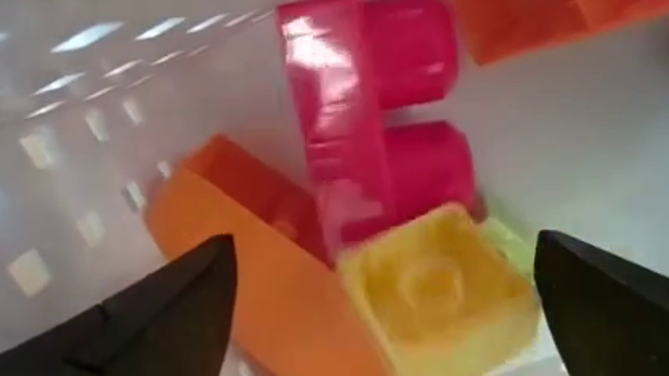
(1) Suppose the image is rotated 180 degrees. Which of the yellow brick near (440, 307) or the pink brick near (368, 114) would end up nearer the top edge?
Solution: The yellow brick
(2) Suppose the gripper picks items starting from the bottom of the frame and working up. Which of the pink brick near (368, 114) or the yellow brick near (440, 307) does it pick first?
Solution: The yellow brick
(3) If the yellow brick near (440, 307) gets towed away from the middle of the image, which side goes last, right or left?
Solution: Left
